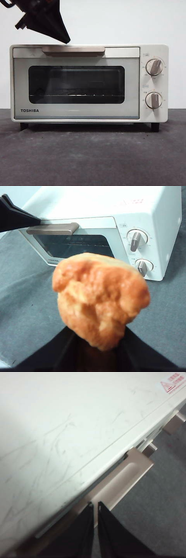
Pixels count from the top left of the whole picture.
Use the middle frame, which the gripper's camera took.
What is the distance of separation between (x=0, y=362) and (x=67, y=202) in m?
0.43

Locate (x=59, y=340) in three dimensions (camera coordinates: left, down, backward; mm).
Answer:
(16, 30, -86)

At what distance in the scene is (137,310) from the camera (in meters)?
0.08

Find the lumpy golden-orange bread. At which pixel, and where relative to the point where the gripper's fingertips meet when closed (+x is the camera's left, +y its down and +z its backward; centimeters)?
(101, 302), offset (-0.2, -1.8, 4.3)

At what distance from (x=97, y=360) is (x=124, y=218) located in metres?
0.25

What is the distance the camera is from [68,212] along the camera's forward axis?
35.5cm

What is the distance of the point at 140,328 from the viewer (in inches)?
14.41

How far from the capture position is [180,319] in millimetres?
346

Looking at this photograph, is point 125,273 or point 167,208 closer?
point 125,273

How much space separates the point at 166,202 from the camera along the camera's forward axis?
304 mm

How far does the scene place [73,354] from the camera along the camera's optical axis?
0.312ft

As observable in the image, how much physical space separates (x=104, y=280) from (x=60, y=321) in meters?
0.40

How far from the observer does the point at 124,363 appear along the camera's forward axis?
0.275ft

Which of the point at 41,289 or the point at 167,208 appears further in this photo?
the point at 41,289

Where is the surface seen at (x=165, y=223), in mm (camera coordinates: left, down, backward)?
(-134, -104, -323)

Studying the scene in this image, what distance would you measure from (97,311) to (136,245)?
0.24 meters

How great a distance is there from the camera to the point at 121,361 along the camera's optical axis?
0.09 m

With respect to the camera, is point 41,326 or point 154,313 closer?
point 154,313
